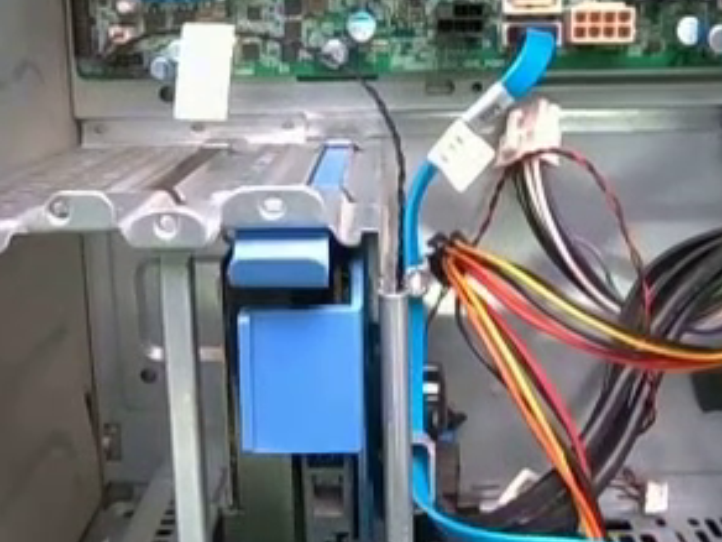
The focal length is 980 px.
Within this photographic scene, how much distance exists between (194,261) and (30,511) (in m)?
0.12

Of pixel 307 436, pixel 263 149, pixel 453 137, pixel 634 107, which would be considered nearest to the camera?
pixel 307 436

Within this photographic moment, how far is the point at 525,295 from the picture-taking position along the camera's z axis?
0.841 ft

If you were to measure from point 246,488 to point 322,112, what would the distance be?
158 mm

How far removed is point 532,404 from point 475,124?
0.245 ft

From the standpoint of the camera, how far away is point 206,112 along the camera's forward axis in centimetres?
23.8

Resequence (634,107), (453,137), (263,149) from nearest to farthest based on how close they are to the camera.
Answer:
(453,137), (263,149), (634,107)

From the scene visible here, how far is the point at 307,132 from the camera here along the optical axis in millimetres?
315

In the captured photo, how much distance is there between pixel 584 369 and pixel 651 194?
0.206 ft

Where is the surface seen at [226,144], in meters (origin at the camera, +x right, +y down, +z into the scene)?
(-0.042, -0.040, 0.304)

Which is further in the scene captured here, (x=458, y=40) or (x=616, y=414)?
(x=458, y=40)

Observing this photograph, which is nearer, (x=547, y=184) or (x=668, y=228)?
(x=547, y=184)

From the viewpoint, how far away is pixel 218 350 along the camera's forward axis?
0.18 m

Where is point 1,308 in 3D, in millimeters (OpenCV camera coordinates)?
(-94, 10, 255)

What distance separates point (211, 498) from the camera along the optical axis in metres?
0.19

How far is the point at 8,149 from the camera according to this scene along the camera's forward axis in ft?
0.84

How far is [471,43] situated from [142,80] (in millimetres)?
104

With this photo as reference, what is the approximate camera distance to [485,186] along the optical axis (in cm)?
31.5

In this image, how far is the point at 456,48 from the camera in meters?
0.29

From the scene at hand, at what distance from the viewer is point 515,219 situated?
1.036ft

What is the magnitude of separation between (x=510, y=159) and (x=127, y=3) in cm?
12.4

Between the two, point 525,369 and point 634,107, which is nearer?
point 525,369

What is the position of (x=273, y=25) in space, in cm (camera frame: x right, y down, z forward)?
(-2.7, -7.5, 29.4)
